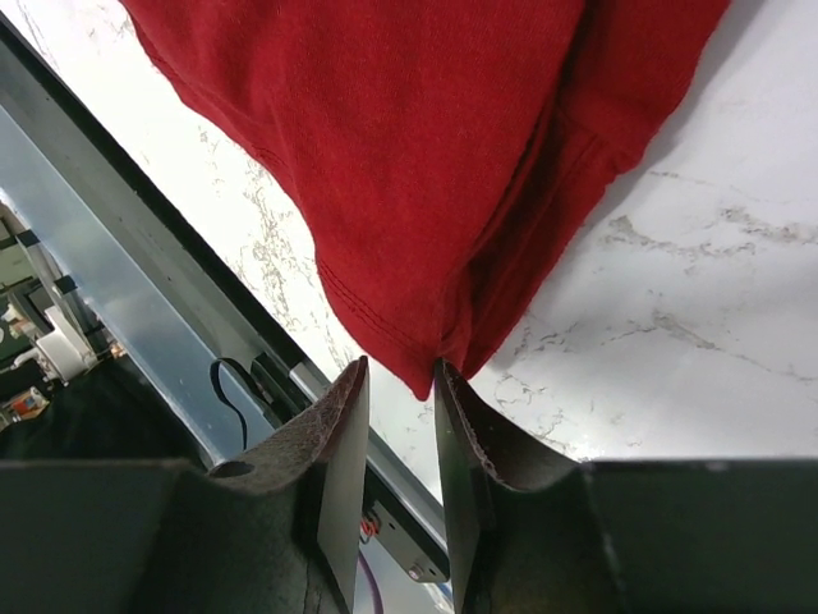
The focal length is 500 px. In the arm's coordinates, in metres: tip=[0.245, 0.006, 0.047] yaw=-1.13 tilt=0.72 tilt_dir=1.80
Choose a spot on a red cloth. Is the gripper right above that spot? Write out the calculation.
Red cloth: pixel (444, 140)
Going straight down, the gripper lands at: (425, 355)
Gap right in the picture: about -0.003 m
Gap up in the picture: about 0.066 m
Picture right, in the arm's axes = (cos(yaw), sin(yaw)) = (cos(-1.13), sin(-1.13)) = (0.427, -0.904)
Picture up, in the arm's axes = (-sin(yaw), cos(yaw)) = (0.904, 0.427)
Move = gap right * picture right + gap up * picture up = -0.003 * (0.427, -0.904) + 0.066 * (0.904, 0.427) = (0.058, 0.031) m
New position = tip + move = (0.245, 0.006) + (0.058, 0.031) = (0.303, 0.037) m
Distance to move = sqrt(0.058^2 + 0.031^2) = 0.066 m
Lined up (within 0.02 m)? 0.066 >= 0.02, so no
